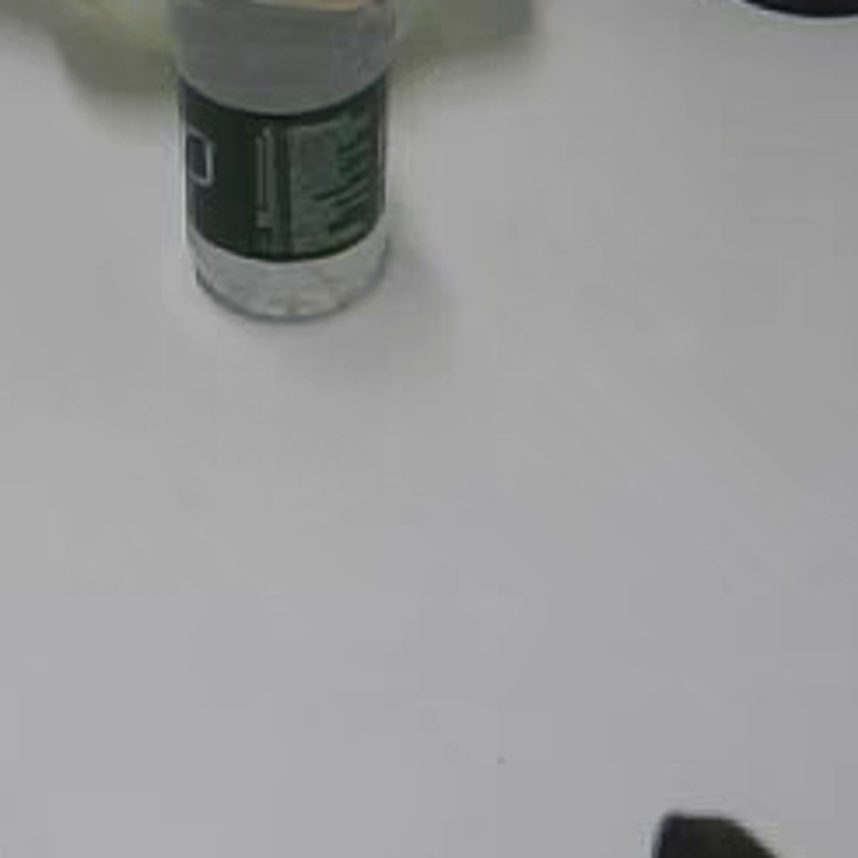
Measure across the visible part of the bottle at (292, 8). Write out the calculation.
Physical size ≈ 5.7 cm
Endpoints: (169, 8), (393, 8)
Size in pixels = 393 − 169 = 224 px
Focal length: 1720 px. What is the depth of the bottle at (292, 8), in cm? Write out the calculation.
Distance = focal length × physical size ÷ size in pixels = 1720 × 5.7 ÷ 224 = 43.8 cm
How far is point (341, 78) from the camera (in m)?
0.44
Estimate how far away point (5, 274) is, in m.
0.51
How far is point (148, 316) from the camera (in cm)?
50.0
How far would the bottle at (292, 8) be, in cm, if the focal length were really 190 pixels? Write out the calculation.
Distance = focal length × physical size ÷ size in pixels = 190 × 5.7 ÷ 224 = 4.8 cm
